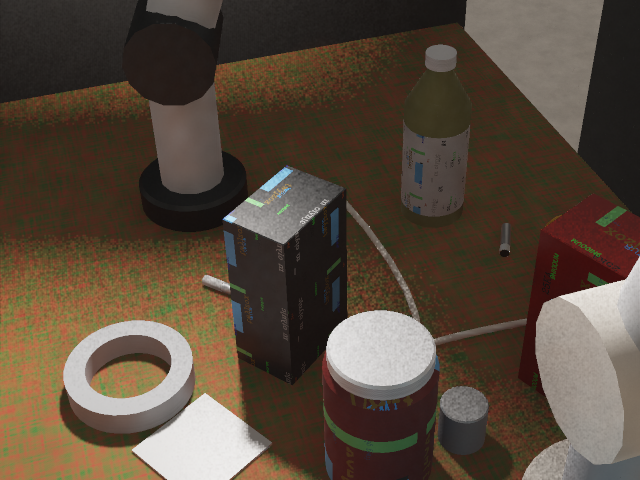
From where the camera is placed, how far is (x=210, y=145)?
101.7cm

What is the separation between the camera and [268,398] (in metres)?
0.867

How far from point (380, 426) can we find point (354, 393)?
0.108 ft

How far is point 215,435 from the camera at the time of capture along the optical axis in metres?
0.833

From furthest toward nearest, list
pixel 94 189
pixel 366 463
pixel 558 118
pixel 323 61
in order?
1. pixel 558 118
2. pixel 323 61
3. pixel 94 189
4. pixel 366 463

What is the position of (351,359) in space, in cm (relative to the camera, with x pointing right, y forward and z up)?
(2.3, 71.1, -8.6)

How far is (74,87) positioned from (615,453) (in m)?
0.906

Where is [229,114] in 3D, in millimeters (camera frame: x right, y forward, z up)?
(-112, 1223, 156)

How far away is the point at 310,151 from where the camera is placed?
3.797 ft

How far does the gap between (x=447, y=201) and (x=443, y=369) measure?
209 millimetres

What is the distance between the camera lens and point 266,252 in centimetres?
79.0

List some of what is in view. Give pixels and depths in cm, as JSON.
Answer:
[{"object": "battery", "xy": [216, 284], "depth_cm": 96.9}]

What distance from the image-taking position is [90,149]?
1.171 metres

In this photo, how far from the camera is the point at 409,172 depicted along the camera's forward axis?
3.330ft

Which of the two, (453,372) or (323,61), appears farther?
(323,61)

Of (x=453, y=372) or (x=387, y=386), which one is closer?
(x=387, y=386)

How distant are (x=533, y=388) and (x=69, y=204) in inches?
21.37

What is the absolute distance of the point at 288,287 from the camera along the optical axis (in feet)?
2.638
